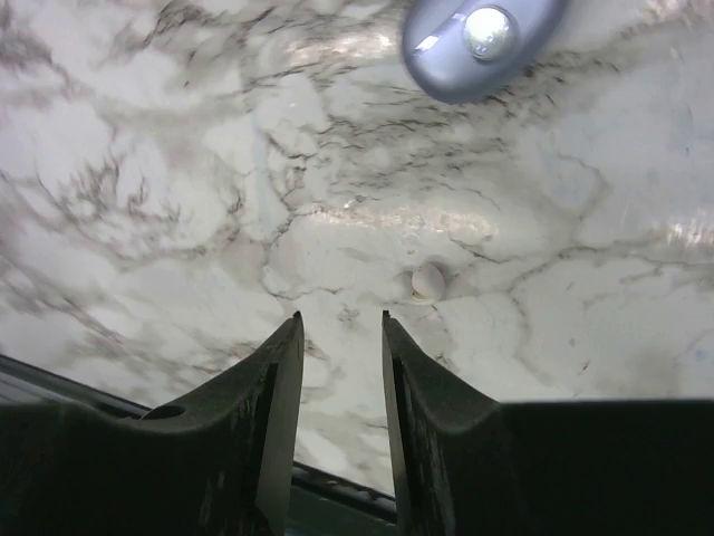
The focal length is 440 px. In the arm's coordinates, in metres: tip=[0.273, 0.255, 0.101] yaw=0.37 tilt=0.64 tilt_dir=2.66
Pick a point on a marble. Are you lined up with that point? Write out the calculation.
Marble: pixel (224, 166)
Going straight down, the gripper lands at: (423, 246)
Offset right in the picture ≈ -0.121 m
Offset up in the picture ≈ 0.033 m
Picture right, in the arm's axes = (cos(yaw), sin(yaw)) = (cos(0.37), sin(0.37)) = (0.932, 0.362)
Picture up, in the arm's axes = (-sin(yaw), cos(yaw)) = (-0.362, 0.932)
Move = offset right × picture right + offset up × picture up = -0.121 × (0.932, 0.362) + 0.033 × (-0.362, 0.932) = (-0.125, -0.013) m
Goal = tip + move = (0.273, 0.255) + (-0.125, -0.013) = (0.148, 0.242) m
Length of the move = √((-0.125)² + (-0.013)²) = 0.126 m
Lined up (within 0.02 m)? 0.126 ≥ 0.02, so no
